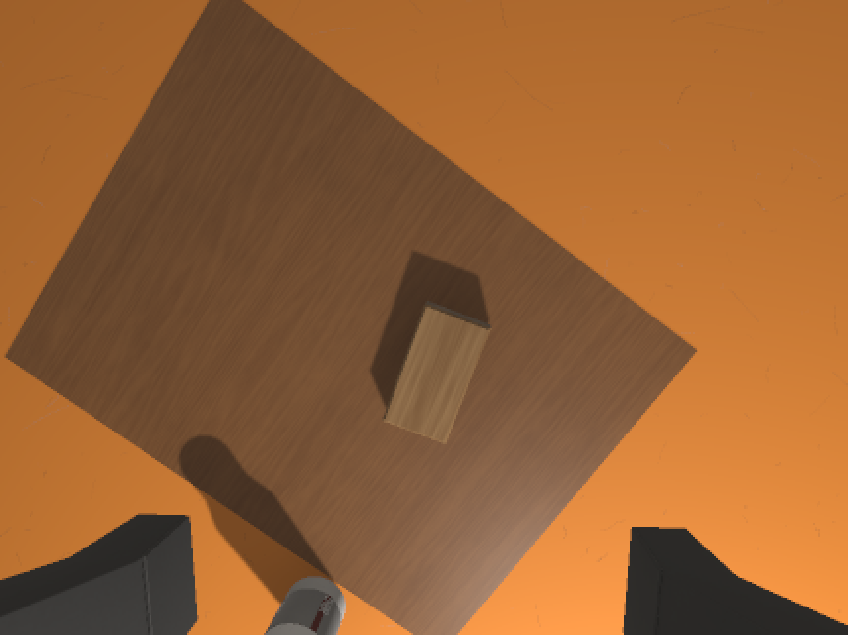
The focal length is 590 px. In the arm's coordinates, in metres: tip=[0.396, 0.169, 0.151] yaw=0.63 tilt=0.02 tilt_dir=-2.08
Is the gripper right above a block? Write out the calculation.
Block: pixel (435, 372)
Spot straight below the gripper: (454, 362)
Gap right in the image ≈ -0.011 m
Gap up in the image ≈ -0.007 m
Image right, in the arm's axes = (cos(yaw), sin(yaw)) = (cos(0.63), sin(0.63)) = (0.808, 0.589)
Image up, in the arm's axes = (-sin(yaw), cos(yaw)) = (-0.589, 0.808)
Move = gap right * image right + gap up * image up = -0.011 * (0.808, 0.589) + (-0.007) * (-0.589, 0.808) = (-0.005, -0.012) m
Target = tip + move = (0.396, 0.169) + (-0.005, -0.012) = (0.391, 0.157) m
Distance to move = sqrt((-0.005)^2 + (-0.012)^2) = 0.013 m
Lined up (within 0.02 m)? 0.013 < 0.02, so yes
